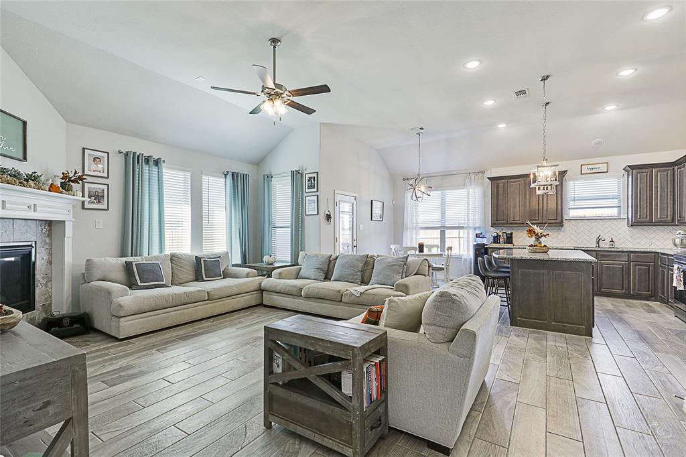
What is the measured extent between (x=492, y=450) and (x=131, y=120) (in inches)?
230

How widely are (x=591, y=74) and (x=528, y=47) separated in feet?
4.39

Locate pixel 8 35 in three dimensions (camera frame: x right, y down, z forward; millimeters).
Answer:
(-3421, -1976, 3391)

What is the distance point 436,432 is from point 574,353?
240cm

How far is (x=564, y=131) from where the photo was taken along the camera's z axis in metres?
6.46

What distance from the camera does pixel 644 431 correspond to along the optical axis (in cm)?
210

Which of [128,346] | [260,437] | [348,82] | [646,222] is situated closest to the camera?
[260,437]

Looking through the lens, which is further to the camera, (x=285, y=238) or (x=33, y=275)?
(x=285, y=238)

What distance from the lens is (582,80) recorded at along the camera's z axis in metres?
4.34

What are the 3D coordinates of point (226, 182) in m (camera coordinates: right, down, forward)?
(-2.37, -0.93, 6.73)

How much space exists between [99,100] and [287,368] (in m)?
4.58

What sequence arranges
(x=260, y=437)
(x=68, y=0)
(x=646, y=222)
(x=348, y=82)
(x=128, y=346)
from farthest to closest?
(x=646, y=222) > (x=348, y=82) > (x=128, y=346) > (x=68, y=0) > (x=260, y=437)

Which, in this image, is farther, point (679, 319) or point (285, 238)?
point (285, 238)

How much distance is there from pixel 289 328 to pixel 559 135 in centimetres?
691

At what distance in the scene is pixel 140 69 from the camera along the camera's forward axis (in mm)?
4289

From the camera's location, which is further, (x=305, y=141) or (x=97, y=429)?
(x=305, y=141)

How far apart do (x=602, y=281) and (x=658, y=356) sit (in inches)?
140

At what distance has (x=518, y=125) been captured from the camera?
650cm

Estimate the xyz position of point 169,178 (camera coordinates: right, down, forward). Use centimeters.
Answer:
(-304, -88, 582)

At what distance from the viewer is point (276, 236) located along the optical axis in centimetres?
703

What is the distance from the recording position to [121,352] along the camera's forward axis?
11.4 feet

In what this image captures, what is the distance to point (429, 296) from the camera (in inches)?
93.0

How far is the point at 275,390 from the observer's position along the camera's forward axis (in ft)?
6.91
